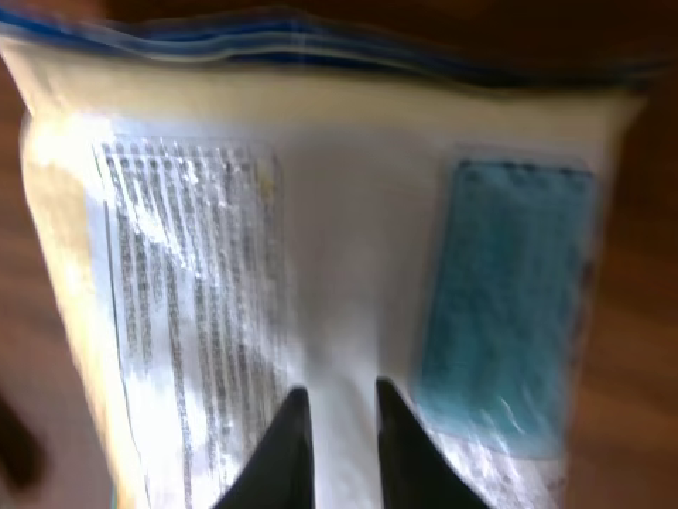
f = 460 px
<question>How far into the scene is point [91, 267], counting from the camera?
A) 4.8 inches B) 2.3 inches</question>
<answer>A) 4.8 inches</answer>
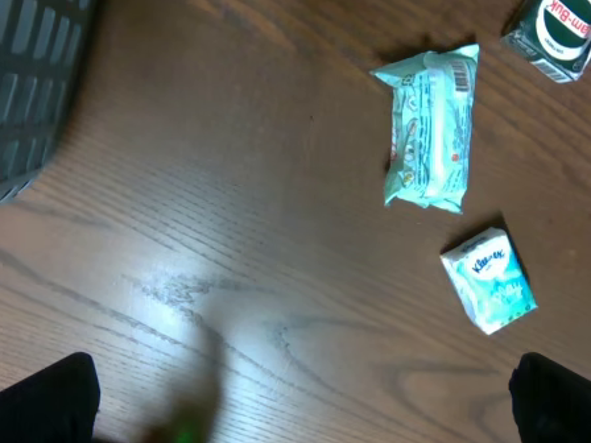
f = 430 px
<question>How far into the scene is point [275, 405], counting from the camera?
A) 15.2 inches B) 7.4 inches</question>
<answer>A) 15.2 inches</answer>
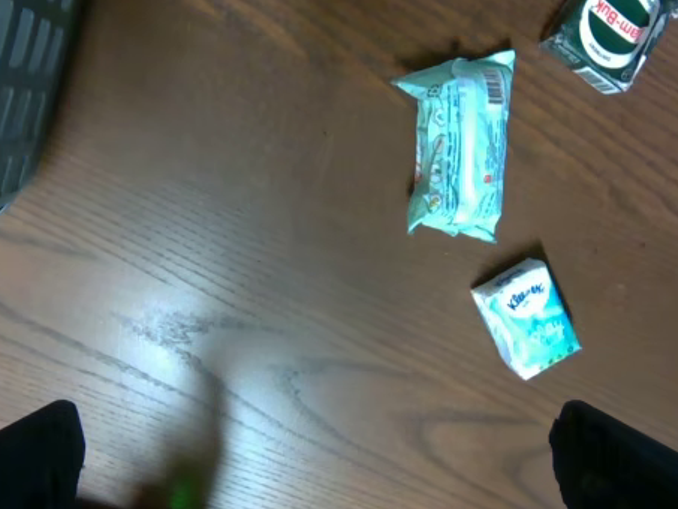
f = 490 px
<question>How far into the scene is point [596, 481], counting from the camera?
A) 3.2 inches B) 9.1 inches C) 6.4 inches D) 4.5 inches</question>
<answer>A) 3.2 inches</answer>
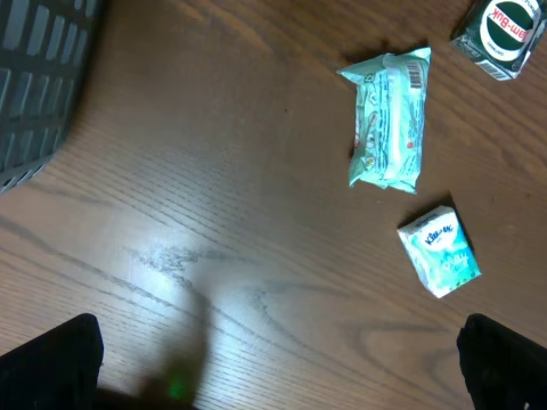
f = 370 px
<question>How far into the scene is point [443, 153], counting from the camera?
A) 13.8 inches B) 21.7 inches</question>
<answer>A) 13.8 inches</answer>
